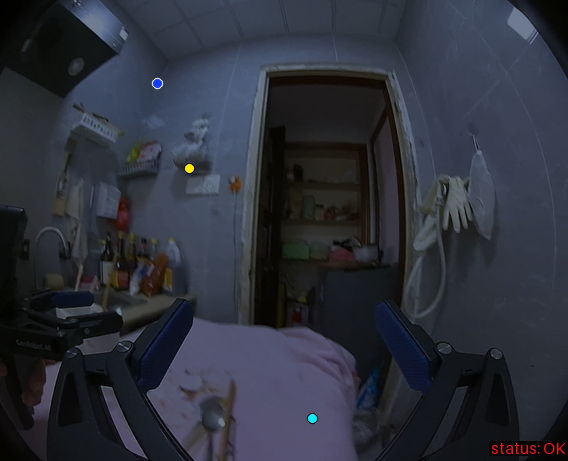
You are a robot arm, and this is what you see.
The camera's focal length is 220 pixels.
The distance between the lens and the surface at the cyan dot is 0.22 meters.
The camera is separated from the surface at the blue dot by 1.06 meters.
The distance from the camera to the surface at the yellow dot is 0.90 meters.
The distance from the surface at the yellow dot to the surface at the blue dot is 0.90 meters.
